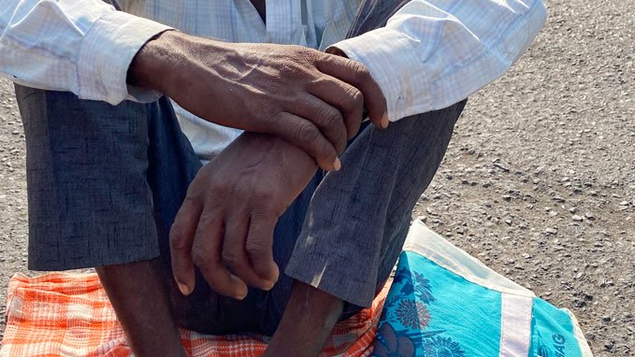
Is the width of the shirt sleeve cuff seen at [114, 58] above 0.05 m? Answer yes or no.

Yes

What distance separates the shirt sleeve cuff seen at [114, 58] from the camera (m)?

1.118 m

